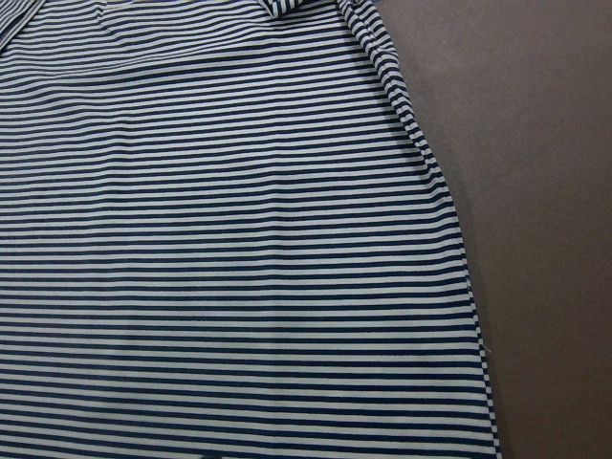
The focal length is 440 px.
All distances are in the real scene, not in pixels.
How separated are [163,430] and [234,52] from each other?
268mm

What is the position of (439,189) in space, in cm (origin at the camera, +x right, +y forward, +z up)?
(7.9, 26.4, 2.3)

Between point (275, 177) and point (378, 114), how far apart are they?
0.080 metres

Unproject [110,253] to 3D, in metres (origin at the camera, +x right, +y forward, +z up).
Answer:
(-0.136, 0.306, -0.018)

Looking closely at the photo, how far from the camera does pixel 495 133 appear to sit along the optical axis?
27.5 cm

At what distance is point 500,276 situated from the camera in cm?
25.2

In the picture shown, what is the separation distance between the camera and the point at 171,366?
275 millimetres

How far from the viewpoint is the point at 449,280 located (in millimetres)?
250

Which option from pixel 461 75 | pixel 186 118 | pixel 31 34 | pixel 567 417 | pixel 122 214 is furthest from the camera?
pixel 31 34

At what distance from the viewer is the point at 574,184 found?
25.8cm

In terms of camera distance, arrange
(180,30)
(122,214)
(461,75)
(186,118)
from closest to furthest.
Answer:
(461,75) < (122,214) < (186,118) < (180,30)

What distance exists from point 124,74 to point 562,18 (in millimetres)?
320

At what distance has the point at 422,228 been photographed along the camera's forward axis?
265mm

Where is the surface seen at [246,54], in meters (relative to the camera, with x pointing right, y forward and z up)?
(-0.046, 0.336, 0.132)

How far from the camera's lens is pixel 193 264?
0.292m

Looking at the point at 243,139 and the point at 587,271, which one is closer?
the point at 587,271

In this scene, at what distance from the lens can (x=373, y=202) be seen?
278 mm

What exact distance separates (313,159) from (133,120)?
14.9 centimetres

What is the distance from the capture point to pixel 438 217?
263 millimetres

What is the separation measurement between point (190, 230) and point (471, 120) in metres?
0.198

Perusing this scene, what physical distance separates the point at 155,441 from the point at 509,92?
1.007ft

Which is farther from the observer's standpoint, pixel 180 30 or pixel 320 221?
pixel 180 30

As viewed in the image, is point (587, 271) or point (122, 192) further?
point (122, 192)
